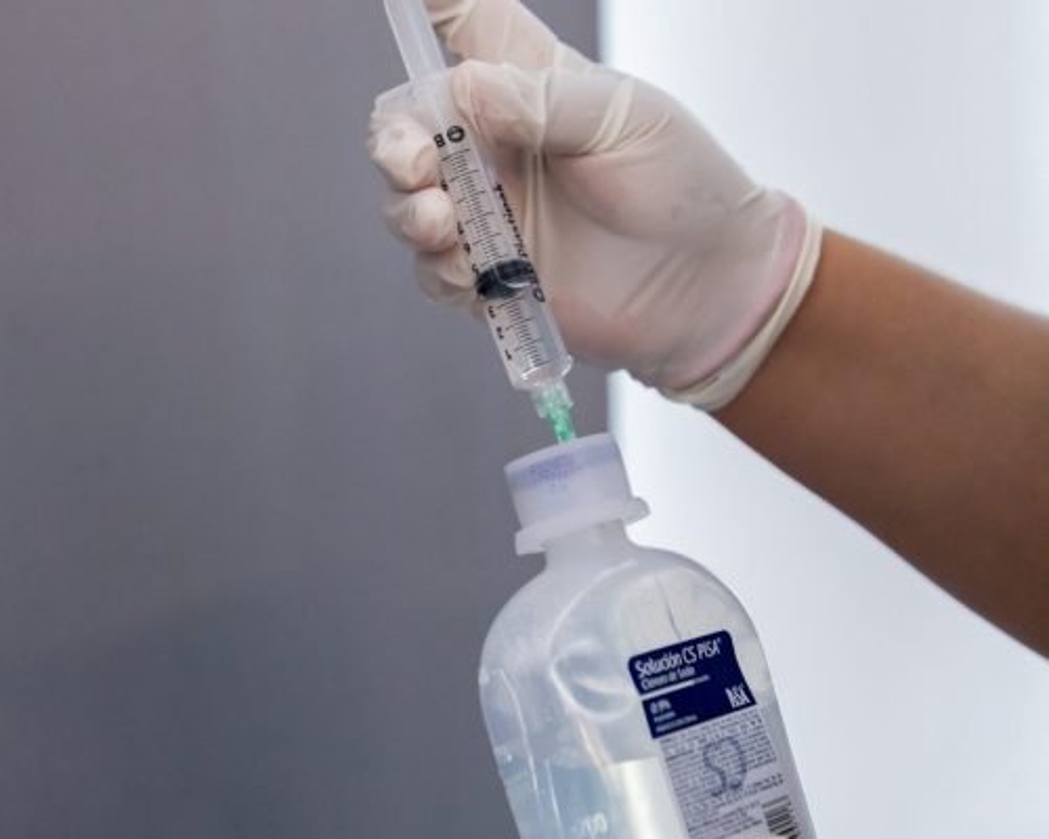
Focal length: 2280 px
Question: What is the length of the bottle neck at its widest or tallest, whichever is longer (mm)? Format: JSON
Answer: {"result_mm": 20}

Question: What is the length of the syringe barrel at column 487, row 240 at its widest or tallest, whichever is longer (mm)? Format: JSON
Answer: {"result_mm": 83}

Question: How wide must the gripper open to fit around the white bottle cap at column 569, row 489 (mm)? Format: JSON
Answer: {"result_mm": 28}

Question: I'm curious how wide the syringe barrel at column 487, row 240 is. Give it in mm. Format: JSON
Answer: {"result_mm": 15}

